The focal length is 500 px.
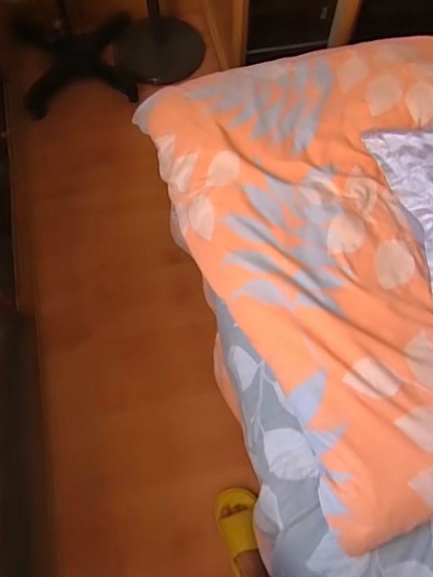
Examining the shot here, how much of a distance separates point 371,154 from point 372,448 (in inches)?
20.52

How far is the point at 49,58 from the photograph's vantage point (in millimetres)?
1725

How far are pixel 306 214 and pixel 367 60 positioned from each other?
0.420m

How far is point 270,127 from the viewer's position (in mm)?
970

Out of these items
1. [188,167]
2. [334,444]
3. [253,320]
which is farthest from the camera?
[188,167]

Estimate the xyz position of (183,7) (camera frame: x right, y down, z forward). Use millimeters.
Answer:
(-133, -1117, 1887)

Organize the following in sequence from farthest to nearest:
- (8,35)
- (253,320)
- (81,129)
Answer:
(81,129) → (8,35) → (253,320)

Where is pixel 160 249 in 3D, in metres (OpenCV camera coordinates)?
(-0.207, -0.149, 1.878)

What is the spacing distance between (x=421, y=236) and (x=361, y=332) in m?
0.236

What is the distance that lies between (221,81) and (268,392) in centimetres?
66.6

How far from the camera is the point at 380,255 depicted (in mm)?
879

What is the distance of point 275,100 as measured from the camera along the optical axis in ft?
3.300

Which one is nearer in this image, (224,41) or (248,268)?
(248,268)

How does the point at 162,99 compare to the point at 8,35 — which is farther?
the point at 8,35

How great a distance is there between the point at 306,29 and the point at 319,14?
7.3cm

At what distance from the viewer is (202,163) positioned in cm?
96.1

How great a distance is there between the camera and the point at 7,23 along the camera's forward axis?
1.590m

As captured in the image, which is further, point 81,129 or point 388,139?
point 81,129

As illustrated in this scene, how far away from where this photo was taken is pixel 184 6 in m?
1.887

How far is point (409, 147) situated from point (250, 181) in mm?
302

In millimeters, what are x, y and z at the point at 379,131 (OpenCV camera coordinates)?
(313, -300, 910)

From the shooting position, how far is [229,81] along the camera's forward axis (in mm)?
1056

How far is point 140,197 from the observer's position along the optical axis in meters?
1.778
